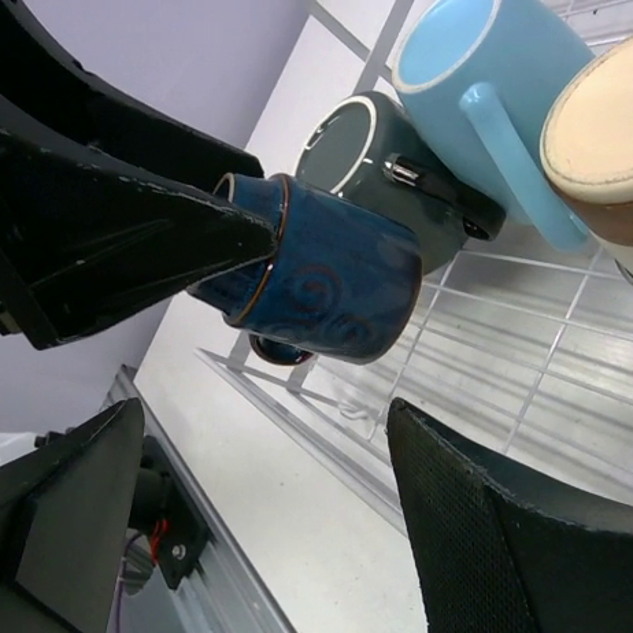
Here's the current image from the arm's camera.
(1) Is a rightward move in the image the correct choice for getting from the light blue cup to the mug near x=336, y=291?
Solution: no
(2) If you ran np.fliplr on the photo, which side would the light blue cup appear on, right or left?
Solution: left
